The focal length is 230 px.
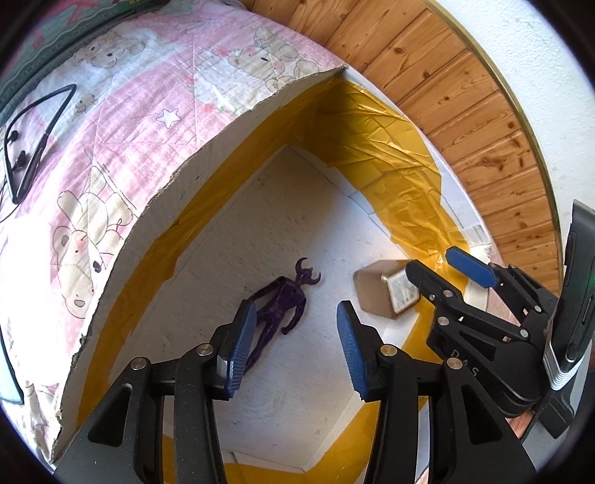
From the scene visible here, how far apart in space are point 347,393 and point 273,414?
0.277 ft

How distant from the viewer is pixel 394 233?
25.7cm

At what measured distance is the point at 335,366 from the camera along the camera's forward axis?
8.22 inches

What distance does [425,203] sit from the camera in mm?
198

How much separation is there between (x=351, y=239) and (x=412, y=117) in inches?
12.84

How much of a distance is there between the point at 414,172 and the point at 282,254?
0.142m

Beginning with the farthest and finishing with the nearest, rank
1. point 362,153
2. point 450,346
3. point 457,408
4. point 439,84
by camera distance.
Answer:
point 439,84 > point 362,153 > point 450,346 > point 457,408

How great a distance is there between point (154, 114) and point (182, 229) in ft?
0.549

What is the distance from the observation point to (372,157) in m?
0.190

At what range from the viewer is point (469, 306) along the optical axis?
106 millimetres

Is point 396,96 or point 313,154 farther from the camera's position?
point 396,96

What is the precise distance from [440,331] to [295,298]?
0.398 ft

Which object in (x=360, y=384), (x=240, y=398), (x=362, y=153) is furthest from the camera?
(x=362, y=153)

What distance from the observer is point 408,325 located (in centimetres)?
22.1

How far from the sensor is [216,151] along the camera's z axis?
8.9 cm

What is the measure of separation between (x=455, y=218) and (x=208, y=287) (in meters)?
0.237

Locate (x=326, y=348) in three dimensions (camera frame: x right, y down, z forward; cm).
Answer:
(3.2, 10.0, 20.9)

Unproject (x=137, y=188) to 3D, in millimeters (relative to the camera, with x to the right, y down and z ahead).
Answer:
(-140, -52, 165)

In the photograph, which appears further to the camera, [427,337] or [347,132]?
[347,132]

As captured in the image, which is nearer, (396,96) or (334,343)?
(334,343)

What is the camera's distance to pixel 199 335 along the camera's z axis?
0.165 meters

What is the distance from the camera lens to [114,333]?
0.091 meters

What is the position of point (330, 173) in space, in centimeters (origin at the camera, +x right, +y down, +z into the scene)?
(3.8, -7.9, 23.6)
